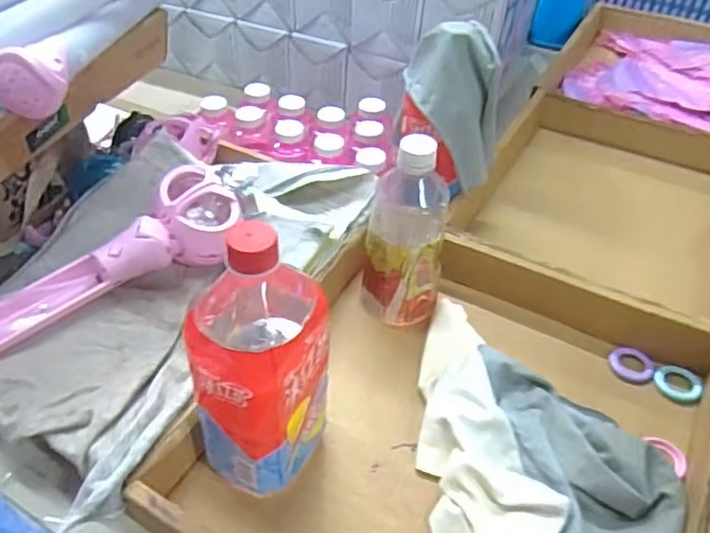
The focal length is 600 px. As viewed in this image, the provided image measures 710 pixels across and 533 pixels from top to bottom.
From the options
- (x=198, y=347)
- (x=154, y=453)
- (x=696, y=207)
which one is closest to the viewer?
(x=198, y=347)

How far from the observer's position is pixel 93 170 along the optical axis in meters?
0.640

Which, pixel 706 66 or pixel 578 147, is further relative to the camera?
pixel 706 66

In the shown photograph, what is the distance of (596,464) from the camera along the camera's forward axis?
0.457 m

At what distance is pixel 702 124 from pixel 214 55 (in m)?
0.688

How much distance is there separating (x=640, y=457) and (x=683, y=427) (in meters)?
0.086

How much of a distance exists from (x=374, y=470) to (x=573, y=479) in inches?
5.80

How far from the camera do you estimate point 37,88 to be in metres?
0.437

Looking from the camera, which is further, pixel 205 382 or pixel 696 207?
pixel 696 207

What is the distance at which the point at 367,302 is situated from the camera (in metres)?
0.615

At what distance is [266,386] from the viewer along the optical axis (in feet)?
1.192

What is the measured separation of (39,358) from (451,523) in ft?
1.133

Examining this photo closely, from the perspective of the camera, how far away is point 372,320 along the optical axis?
599 mm

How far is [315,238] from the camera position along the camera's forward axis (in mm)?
605

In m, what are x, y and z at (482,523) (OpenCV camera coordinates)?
(0.092, 0.185, 0.441)

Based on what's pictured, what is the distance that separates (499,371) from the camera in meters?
0.520

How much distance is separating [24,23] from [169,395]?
1.062 feet

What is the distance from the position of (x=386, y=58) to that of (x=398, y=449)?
20.29 inches

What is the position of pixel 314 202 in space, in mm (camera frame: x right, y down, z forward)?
(-45, -72, 671)

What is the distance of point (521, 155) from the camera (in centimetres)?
80.0

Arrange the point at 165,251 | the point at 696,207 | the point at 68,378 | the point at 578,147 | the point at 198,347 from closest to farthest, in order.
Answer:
the point at 198,347 < the point at 68,378 < the point at 165,251 < the point at 696,207 < the point at 578,147

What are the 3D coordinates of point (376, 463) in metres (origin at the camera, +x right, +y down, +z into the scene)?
(0.017, 0.158, 0.484)
